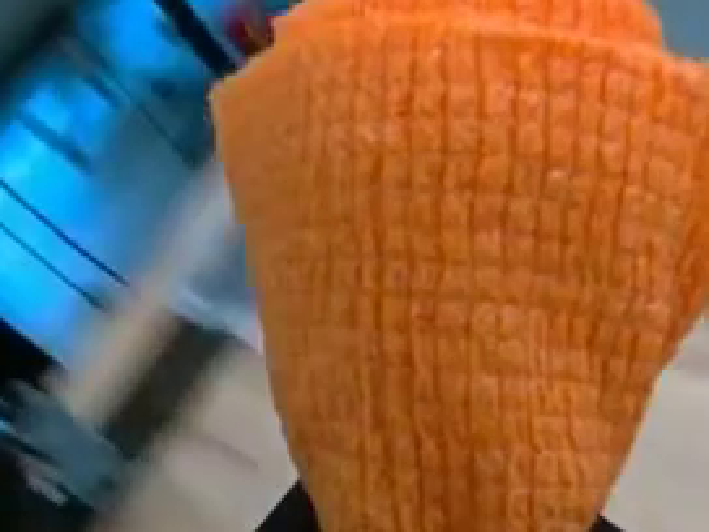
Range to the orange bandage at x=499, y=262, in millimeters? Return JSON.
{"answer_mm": 74}
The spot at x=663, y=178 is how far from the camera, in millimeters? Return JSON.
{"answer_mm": 78}
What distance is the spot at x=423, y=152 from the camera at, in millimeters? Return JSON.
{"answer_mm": 75}
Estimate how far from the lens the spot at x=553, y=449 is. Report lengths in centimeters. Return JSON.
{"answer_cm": 7.4}
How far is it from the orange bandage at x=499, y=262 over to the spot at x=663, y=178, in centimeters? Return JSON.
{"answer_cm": 1.7}
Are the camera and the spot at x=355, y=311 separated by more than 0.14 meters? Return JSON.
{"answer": false}
